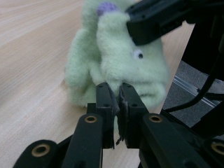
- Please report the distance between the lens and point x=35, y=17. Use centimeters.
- Close to 20.4 cm.
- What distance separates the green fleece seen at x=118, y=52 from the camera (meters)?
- 0.115 m.
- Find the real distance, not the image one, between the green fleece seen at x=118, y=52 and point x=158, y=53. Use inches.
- About 1.6 in, straight-line.
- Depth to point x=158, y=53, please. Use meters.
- That's 0.134 m.
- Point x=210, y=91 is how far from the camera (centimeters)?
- Looks like 127.0 cm.
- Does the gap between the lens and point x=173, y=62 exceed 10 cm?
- yes
